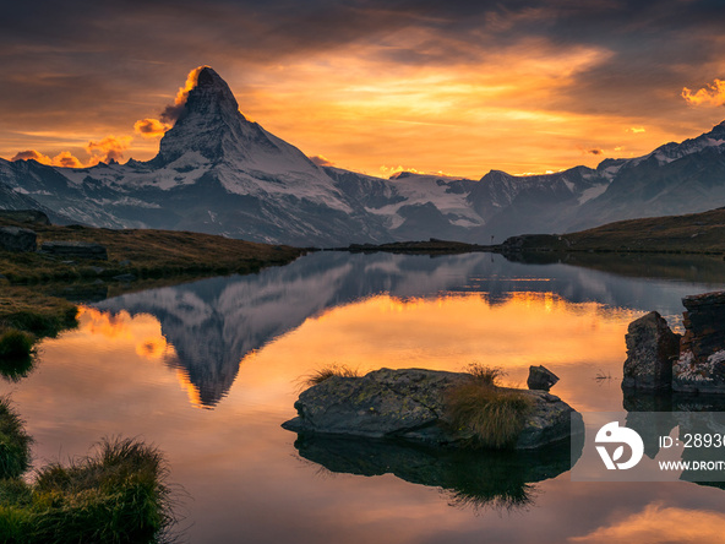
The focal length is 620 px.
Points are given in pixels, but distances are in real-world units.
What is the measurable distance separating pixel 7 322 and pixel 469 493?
39.1 meters

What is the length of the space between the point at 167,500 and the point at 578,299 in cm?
6100

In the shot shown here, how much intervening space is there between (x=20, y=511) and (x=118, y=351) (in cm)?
2814

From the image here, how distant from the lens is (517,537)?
605 inches

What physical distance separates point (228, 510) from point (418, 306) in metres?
50.3

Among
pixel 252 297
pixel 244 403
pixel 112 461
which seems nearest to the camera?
pixel 112 461

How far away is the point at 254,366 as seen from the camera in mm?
36108

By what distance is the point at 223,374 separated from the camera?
34.0 metres

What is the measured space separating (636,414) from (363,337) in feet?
76.9

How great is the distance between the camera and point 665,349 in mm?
31360

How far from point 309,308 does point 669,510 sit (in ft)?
171

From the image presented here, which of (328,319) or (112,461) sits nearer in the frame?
(112,461)

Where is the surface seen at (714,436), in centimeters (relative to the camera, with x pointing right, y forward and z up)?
(1309, 2290, -613)

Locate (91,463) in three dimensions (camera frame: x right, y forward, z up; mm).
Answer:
(-7553, 17586, -5344)

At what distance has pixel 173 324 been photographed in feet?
176

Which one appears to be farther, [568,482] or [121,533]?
[568,482]

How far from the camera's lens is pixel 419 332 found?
159ft

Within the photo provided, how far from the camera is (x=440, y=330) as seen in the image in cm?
4981

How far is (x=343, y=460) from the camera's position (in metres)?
20.9

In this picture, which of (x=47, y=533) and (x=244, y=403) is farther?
(x=244, y=403)

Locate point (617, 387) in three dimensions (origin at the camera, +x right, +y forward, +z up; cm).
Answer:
(1265, 3060, -574)

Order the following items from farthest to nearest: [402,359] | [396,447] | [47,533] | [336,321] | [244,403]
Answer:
[336,321] > [402,359] > [244,403] > [396,447] > [47,533]

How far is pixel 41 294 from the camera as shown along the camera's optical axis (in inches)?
2585
